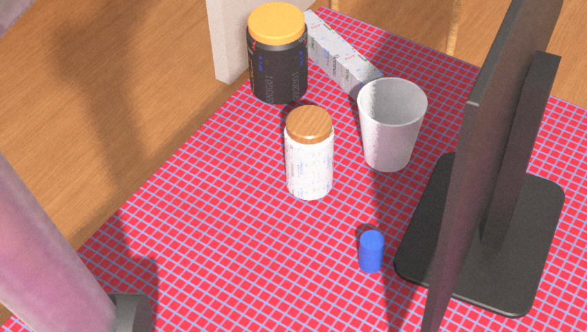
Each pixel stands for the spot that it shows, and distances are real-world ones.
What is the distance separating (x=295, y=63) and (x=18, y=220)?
66.5 cm

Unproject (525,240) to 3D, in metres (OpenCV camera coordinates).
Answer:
(0.285, 0.092, 0.984)

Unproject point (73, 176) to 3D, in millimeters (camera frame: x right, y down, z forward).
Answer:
(-634, 31, 2294)

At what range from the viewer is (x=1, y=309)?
2013 mm

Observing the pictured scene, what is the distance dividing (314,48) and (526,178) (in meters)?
0.367

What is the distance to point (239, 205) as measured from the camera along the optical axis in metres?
1.042

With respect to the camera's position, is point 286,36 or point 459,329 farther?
point 286,36

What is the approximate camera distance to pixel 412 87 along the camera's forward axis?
103.7 centimetres

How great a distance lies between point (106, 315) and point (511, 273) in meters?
0.501

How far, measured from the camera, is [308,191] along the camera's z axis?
102.5cm

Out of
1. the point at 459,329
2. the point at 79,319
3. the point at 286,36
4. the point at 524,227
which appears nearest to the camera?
the point at 79,319

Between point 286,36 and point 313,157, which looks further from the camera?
point 286,36

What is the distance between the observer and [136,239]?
1.010m

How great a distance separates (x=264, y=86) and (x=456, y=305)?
41.1cm

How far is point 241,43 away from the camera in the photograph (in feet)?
8.110

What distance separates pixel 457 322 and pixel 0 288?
55.5 centimetres

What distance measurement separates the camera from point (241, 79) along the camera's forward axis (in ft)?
8.350

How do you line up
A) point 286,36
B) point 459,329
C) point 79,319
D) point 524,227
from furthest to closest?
point 286,36 > point 524,227 > point 459,329 > point 79,319

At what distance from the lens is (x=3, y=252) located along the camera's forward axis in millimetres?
493

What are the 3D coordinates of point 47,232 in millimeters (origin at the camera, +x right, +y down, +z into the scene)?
(-164, 44, 531)

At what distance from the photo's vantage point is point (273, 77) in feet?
3.649

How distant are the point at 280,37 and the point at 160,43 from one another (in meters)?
1.677
